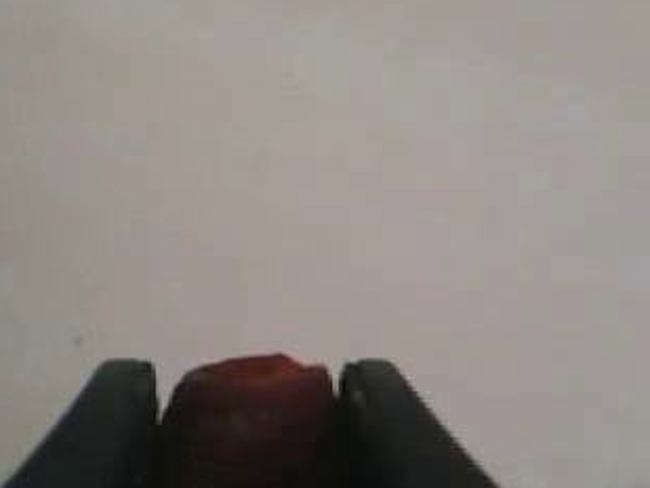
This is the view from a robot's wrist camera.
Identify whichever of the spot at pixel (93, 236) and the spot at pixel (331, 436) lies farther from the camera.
The spot at pixel (93, 236).

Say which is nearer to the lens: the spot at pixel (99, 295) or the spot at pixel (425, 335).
The spot at pixel (425, 335).

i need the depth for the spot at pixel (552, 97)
28.0 centimeters.

